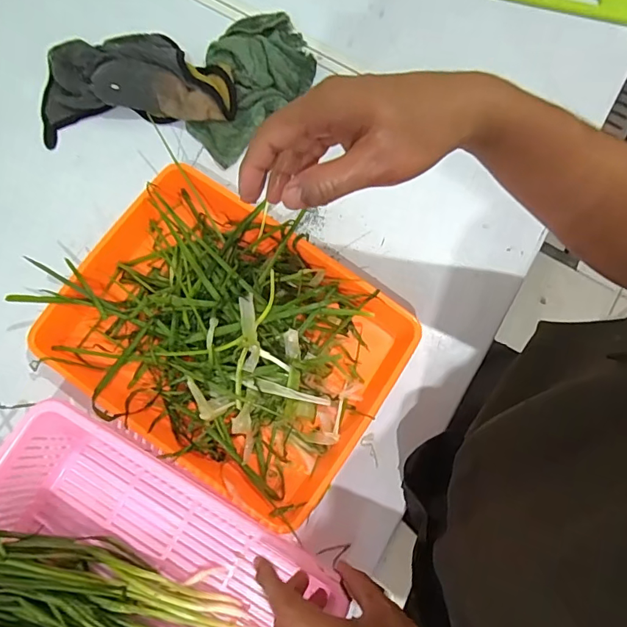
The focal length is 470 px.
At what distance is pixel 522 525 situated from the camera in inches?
9.59

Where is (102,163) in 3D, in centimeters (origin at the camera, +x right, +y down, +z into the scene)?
(-24.1, -17.1, 53.2)

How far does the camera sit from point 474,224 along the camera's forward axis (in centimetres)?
53.0

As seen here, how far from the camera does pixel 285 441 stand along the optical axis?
463 millimetres

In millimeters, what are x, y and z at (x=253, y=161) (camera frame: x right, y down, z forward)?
(-37, -95, 290)

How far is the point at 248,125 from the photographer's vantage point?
1.740ft

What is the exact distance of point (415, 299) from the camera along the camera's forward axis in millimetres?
507

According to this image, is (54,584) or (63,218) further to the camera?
(63,218)

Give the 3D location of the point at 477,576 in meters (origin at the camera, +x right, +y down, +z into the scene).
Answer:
(0.095, 0.152, 0.269)

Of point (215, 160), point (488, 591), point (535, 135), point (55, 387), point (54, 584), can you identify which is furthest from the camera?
point (215, 160)

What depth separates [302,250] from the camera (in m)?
0.473

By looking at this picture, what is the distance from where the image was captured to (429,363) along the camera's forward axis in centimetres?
49.1

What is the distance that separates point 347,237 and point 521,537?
34.8cm

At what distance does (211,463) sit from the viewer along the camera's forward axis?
17.65 inches

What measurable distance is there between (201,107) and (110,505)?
1.415ft

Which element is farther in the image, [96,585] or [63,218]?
[63,218]

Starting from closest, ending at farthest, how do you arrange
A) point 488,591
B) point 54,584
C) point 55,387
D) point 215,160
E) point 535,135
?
point 488,591 → point 535,135 → point 54,584 → point 55,387 → point 215,160

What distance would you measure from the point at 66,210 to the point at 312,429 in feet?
1.194

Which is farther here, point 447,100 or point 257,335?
point 257,335

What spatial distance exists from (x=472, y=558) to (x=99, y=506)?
354 millimetres

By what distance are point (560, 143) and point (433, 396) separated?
278mm

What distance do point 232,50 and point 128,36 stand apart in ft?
0.460

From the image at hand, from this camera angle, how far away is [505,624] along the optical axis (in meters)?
0.233
